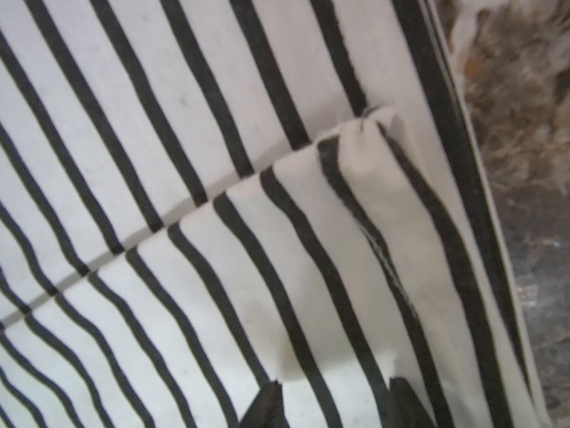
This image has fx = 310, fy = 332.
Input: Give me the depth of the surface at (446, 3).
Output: Close to 6.6 cm.
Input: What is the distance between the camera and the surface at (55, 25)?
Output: Its depth is about 10.0 cm.
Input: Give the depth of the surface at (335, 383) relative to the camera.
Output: Around 10.4 cm.
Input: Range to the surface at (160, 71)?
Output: The depth is 9.4 cm.
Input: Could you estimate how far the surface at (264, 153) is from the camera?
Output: 9.2 cm from the camera.
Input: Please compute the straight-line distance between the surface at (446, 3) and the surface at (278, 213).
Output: Approximately 6.5 cm.
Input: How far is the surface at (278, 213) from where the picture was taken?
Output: Around 9.4 cm.
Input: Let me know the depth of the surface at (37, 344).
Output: Approximately 14.1 cm.
